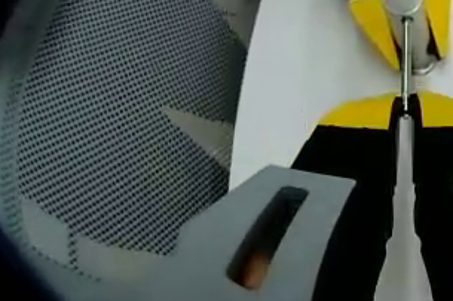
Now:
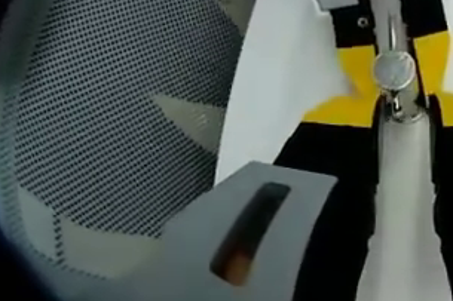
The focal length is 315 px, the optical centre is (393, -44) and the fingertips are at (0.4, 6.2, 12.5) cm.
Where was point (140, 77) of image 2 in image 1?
[147, 88]
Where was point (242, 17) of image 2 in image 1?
[247, 26]
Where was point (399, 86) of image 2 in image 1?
[410, 11]
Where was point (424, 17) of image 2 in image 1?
out of view
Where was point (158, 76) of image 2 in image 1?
[165, 86]
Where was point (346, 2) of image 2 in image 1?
out of view
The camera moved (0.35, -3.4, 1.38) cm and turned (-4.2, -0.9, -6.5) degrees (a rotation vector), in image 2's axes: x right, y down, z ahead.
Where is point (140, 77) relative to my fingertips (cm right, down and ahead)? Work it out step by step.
Same point in image 1: (147, 88)
Lens distortion: too large to triangulate
Estimated depth ≈ 16.8 cm
Right of the camera ≈ -19.3 cm
Down from the camera ≈ 9.3 cm
Offset = (right, down, depth) − fingertips = (-19.3, 9.3, 16.8) − (0.4, 6.2, 12.5) = (-19.7, 3.1, 4.3) cm
Between the fingers? no
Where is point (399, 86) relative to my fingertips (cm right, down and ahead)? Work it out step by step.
Same point in image 1: (410, 11)
Lens distortion: too large to triangulate
Estimated depth ≈ 12.5 cm
Right of the camera ≈ 0.2 cm
Down from the camera ≈ 5.5 cm
Offset = (right, down, depth) − fingertips = (0.2, 5.5, 12.5) − (0.4, 6.2, 12.5) = (-0.2, -0.7, 0.0) cm
Between the fingers? yes
